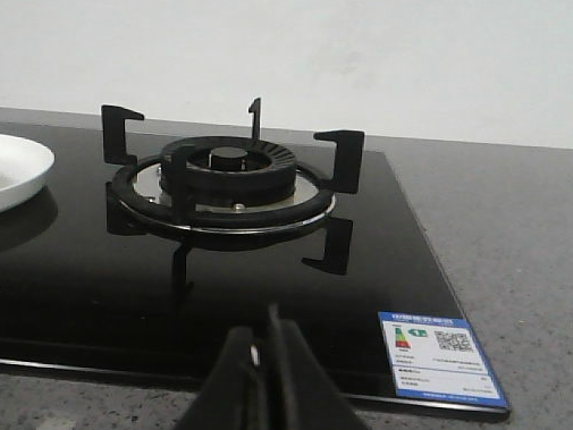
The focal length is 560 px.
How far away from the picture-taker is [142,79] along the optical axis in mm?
706

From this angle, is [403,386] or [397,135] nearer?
[403,386]

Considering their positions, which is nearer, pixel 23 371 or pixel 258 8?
pixel 23 371

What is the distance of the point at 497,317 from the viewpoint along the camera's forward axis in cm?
31.9

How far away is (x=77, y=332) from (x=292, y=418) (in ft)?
0.70

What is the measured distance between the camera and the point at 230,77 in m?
0.70

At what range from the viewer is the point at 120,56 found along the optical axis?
0.69 metres

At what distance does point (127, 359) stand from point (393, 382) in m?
0.12

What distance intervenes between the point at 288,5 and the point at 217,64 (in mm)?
111

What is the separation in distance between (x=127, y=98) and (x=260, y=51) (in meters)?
0.18

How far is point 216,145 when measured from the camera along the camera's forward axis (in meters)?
0.47

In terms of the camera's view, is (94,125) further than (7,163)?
Yes

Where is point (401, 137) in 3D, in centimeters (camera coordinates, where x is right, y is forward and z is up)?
(14.4, 71.5, 9.7)

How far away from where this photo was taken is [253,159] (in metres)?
0.46

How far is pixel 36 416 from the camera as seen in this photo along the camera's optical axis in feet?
0.70

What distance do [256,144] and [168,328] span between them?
0.789 ft

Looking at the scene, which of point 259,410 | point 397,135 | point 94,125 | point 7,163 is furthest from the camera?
point 397,135

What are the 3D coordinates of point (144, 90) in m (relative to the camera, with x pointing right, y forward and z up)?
(-0.182, 0.711, 0.161)

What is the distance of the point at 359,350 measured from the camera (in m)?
0.27

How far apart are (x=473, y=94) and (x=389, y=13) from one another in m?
0.14

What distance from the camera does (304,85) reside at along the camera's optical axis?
0.70 meters

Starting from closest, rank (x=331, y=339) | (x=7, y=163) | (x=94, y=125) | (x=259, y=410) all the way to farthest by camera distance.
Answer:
(x=259, y=410) → (x=331, y=339) → (x=7, y=163) → (x=94, y=125)

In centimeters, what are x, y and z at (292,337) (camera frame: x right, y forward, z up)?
(0.1, 9.8, -2.1)
